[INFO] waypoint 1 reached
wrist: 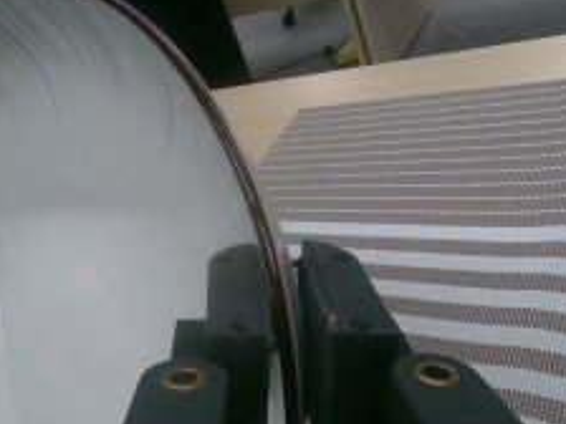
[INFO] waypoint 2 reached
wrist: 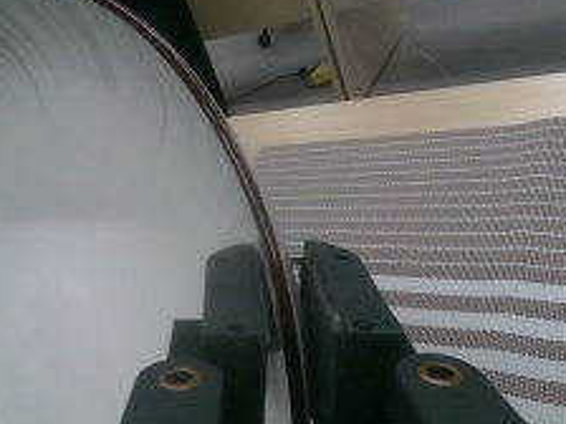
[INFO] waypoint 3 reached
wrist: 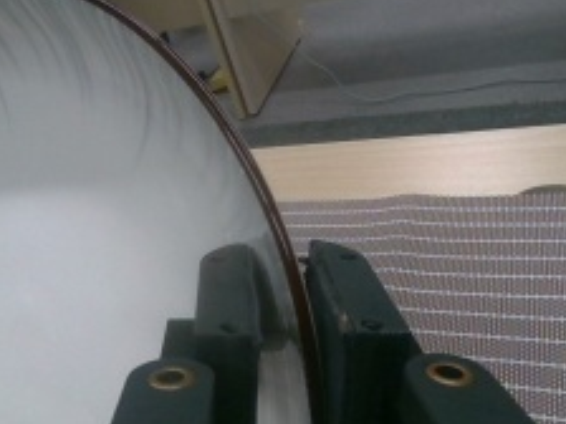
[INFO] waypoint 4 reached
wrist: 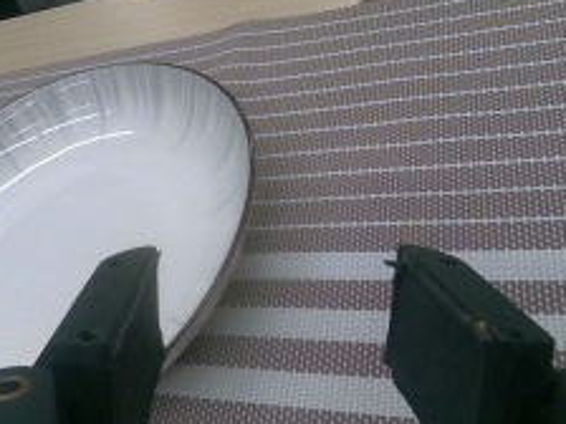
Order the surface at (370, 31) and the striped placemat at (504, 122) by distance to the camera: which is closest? The striped placemat at (504, 122).
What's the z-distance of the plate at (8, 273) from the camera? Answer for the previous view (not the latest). Around 16.2 centimeters.
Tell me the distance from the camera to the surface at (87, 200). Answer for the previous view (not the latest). Roughly 14.1 centimeters from the viewpoint.
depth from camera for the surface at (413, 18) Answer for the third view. Its depth is about 207.0 centimeters.
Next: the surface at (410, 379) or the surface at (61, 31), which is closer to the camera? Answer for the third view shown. Closer: the surface at (410, 379)
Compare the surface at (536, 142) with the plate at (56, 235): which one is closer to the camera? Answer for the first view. The plate at (56, 235).
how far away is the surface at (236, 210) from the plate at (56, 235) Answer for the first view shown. Approximately 8.3 centimeters.
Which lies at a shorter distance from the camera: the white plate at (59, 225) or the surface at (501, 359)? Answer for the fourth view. The surface at (501, 359) is the nearer one.
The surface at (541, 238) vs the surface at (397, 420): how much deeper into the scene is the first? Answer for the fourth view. Depth difference is 2.6 centimeters.
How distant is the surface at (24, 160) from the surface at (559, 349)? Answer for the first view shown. Close to 22.9 centimeters.
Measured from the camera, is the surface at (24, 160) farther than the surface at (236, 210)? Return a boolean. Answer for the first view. true
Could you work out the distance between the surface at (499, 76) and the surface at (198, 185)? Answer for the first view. Straight line: 37.3 centimeters.
